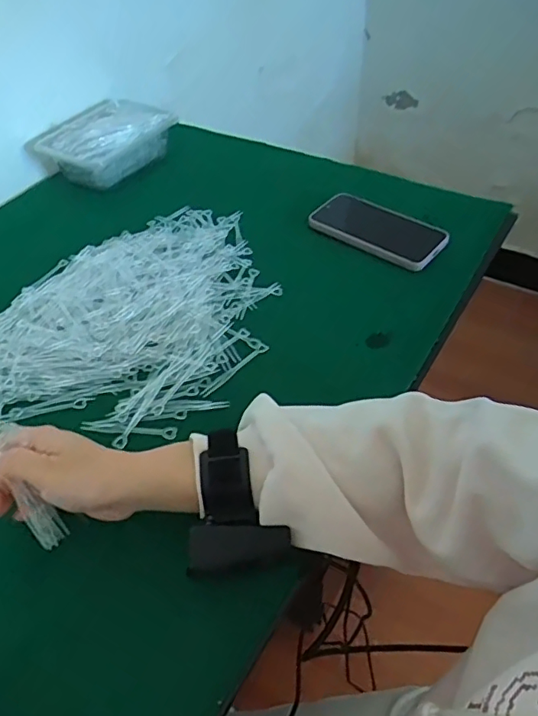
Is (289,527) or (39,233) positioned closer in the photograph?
(289,527)

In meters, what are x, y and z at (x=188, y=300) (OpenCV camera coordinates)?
(-0.085, -0.061, 0.586)

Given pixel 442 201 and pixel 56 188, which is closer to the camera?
pixel 442 201

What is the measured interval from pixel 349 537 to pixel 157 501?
5.48 inches

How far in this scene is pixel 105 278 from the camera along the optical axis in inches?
23.99

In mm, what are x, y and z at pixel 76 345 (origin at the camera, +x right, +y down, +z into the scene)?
(-191, -12, 552)

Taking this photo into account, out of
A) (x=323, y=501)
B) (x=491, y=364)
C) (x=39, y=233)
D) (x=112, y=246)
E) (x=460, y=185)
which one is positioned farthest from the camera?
(x=460, y=185)

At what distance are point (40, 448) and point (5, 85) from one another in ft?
1.932

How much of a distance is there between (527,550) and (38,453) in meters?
0.328

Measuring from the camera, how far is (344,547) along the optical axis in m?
0.396

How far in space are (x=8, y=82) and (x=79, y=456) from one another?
1.984 feet

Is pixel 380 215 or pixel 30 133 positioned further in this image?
pixel 30 133

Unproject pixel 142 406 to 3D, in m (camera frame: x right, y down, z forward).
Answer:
(-0.116, 0.044, 0.510)

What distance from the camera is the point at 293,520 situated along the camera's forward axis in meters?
0.389

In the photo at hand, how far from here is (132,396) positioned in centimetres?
51.8

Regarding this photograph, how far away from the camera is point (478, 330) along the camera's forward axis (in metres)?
1.664

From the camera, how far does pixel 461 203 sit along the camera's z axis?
0.701 metres

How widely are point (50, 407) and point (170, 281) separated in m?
0.185

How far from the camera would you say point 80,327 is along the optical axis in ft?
1.862

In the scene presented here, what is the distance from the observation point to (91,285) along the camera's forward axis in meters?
0.604

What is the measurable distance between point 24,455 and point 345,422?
0.228 m

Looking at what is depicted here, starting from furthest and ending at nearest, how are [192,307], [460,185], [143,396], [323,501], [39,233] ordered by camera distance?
[460,185] → [39,233] → [192,307] → [143,396] → [323,501]

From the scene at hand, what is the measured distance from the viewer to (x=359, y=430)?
1.287 feet
